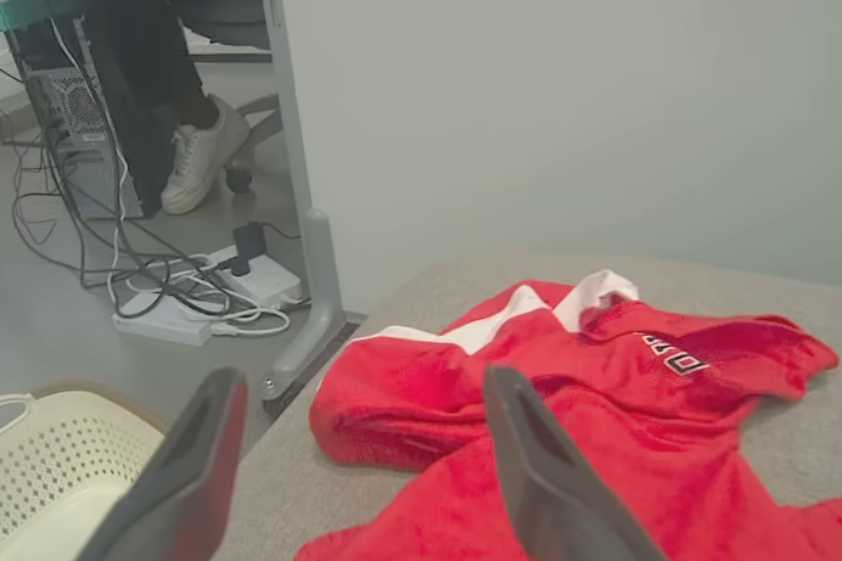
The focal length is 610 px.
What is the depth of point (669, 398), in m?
0.256
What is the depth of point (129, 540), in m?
0.069
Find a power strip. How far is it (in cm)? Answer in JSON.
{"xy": [168, 326], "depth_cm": 113.6}
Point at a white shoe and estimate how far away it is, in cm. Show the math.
Position in the image: (197, 153)
Endpoints: (163, 201), (231, 107)
Size in the image = √((231 - 163)² + (201 - 107)²) = 116 px
Actual size ≈ 29.1 cm
Depth = focal length × actual size / size in the image = 610 × 29.1 / 116 = 153.0 cm
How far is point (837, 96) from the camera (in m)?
0.523
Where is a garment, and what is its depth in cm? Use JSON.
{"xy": [689, 511], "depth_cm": 22.1}
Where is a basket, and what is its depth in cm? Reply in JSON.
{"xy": [22, 476], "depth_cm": 75.5}
